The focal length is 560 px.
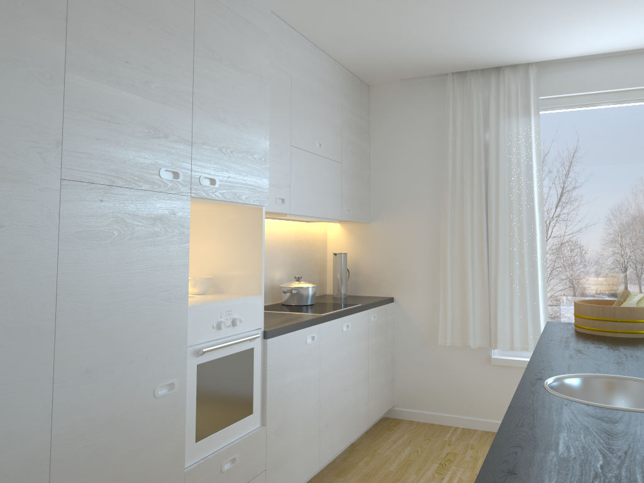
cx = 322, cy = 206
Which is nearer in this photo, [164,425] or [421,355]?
[164,425]

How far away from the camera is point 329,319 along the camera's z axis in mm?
3332

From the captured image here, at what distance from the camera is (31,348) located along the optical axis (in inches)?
60.3

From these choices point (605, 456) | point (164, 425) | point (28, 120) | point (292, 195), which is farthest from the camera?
point (292, 195)

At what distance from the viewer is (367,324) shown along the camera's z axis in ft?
12.9

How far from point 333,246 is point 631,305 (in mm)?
2473

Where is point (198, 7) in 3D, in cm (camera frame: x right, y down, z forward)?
(-50, -81, 225)

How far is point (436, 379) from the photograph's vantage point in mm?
4300

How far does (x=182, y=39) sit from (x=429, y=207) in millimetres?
2730

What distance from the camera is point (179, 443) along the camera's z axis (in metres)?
2.08

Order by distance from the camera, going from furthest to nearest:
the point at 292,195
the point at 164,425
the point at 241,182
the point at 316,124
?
the point at 316,124
the point at 292,195
the point at 241,182
the point at 164,425

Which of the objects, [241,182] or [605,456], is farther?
[241,182]

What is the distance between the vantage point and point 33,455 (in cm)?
153

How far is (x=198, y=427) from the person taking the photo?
2211 millimetres

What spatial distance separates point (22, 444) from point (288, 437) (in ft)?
5.20

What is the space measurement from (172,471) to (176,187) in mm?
1041

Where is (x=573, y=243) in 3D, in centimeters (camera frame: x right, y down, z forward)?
(183, 27, 404)

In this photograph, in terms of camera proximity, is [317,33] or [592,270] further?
[592,270]

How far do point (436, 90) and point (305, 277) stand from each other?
1821mm

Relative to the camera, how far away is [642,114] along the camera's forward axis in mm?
3914

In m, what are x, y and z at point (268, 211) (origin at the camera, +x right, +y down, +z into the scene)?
(-0.30, 0.03, 3.14)

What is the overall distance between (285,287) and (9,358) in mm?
2399

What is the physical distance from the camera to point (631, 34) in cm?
352
